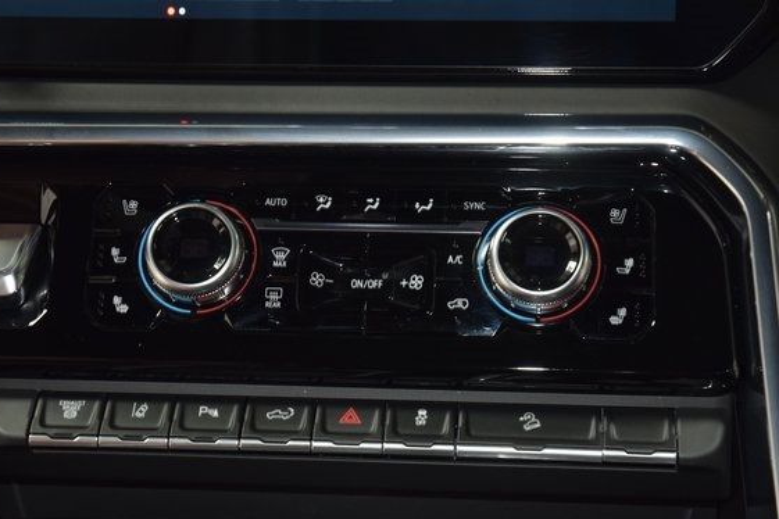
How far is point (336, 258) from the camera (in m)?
0.655
